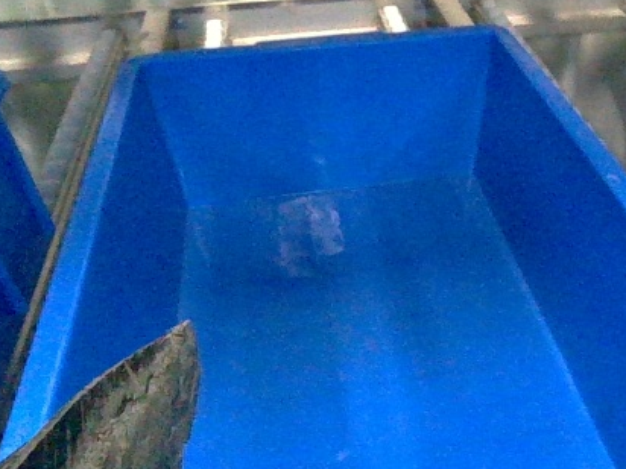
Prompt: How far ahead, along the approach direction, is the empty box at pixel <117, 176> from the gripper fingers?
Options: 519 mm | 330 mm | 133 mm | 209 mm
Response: 330 mm

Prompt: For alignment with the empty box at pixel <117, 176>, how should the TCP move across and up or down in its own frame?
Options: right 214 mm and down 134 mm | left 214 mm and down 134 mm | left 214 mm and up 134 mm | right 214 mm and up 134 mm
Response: left 214 mm and down 134 mm

